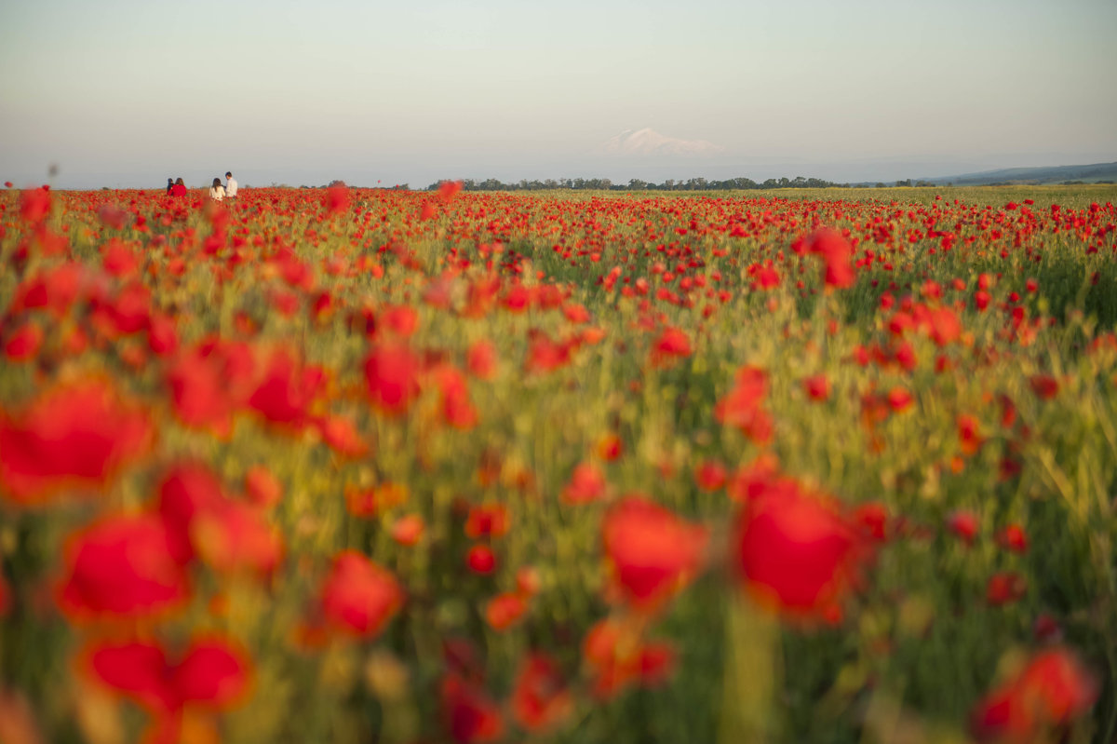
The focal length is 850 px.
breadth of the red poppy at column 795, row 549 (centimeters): 6.4
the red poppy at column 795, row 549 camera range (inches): 15.4
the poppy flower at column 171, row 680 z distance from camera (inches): 15.5
